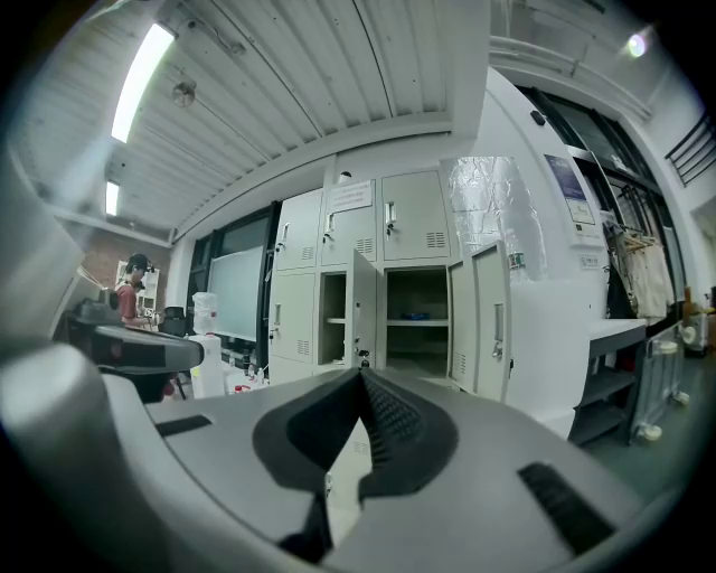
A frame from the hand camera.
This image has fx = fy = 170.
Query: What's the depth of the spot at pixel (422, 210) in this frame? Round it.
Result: about 25 inches
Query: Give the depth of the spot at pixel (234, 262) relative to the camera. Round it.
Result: about 91 inches
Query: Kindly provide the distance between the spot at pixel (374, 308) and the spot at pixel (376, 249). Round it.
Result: about 10 inches
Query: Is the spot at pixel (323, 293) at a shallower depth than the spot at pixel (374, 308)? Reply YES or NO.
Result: NO
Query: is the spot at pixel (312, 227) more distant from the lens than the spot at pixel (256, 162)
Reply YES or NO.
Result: NO
